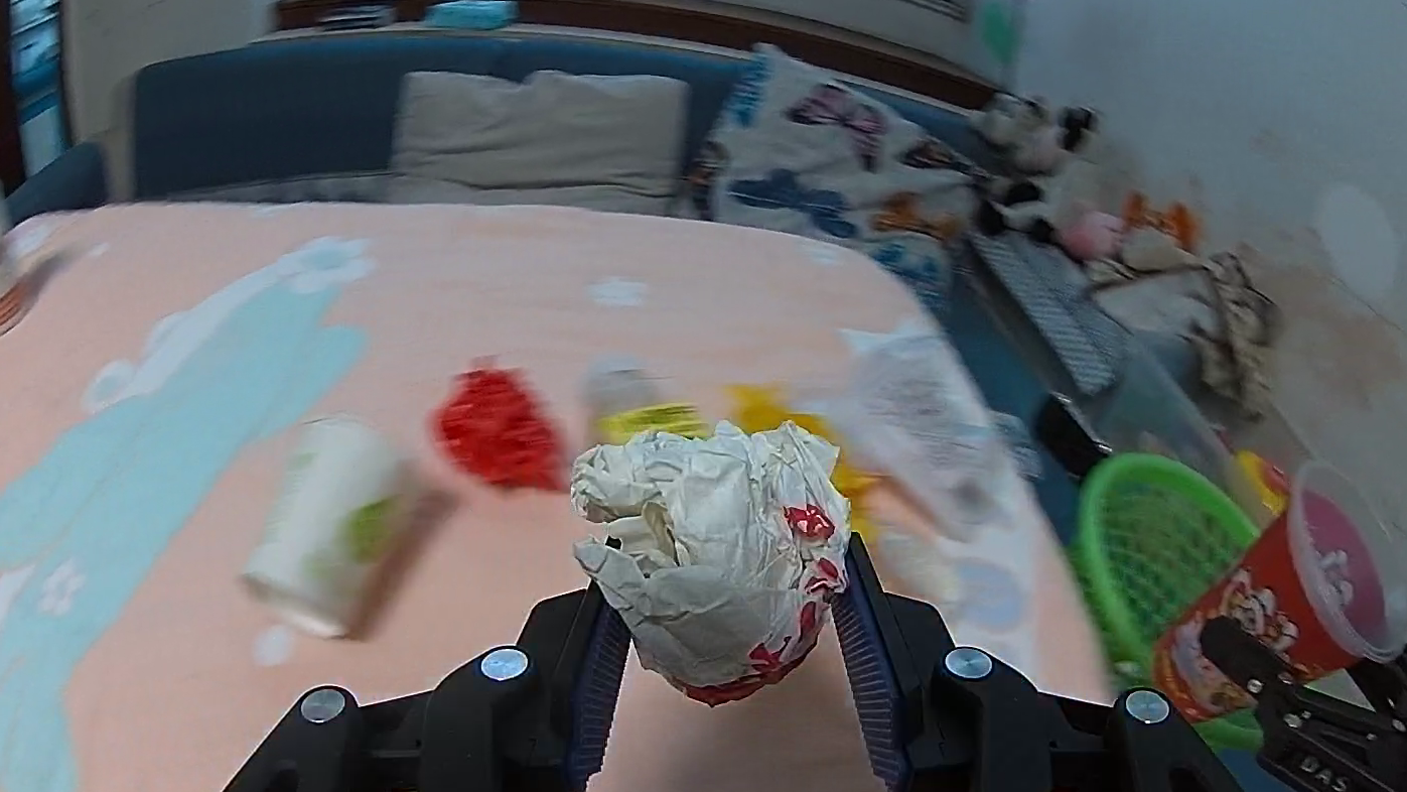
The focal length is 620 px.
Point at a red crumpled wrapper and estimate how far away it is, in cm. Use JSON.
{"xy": [500, 427], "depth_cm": 28.6}
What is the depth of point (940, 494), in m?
0.338
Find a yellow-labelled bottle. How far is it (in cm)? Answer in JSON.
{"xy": [636, 403], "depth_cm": 32.2}
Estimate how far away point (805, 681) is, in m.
0.264
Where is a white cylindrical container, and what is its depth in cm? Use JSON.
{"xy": [329, 523], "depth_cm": 21.2}
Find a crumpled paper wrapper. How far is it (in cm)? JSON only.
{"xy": [716, 563], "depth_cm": 8.7}
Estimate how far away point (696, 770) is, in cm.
22.2
